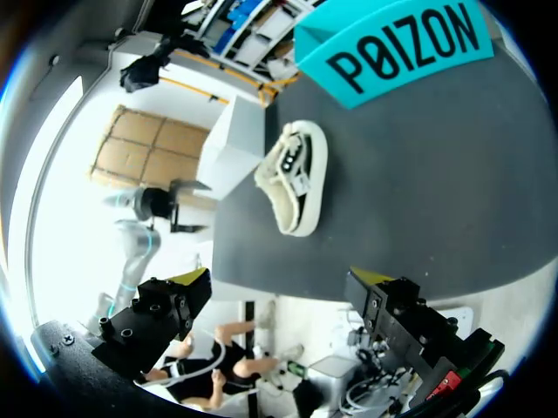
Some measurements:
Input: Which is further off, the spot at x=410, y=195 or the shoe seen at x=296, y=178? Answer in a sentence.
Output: The shoe seen at x=296, y=178 is more distant.
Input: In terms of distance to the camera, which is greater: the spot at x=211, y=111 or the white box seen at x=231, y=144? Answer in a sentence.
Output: The spot at x=211, y=111 lies farther out.
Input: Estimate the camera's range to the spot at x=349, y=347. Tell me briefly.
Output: Maybe 74.3 centimetres.
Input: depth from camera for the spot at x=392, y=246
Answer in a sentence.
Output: It's 22.0 centimetres away.
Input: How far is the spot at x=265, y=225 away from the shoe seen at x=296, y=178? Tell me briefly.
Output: Roughly 20.3 centimetres in a straight line.
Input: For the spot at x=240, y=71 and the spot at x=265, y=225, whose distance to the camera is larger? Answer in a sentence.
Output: The spot at x=240, y=71 lies farther out.
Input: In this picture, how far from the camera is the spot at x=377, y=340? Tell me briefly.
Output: Estimated at 6.2 centimetres.
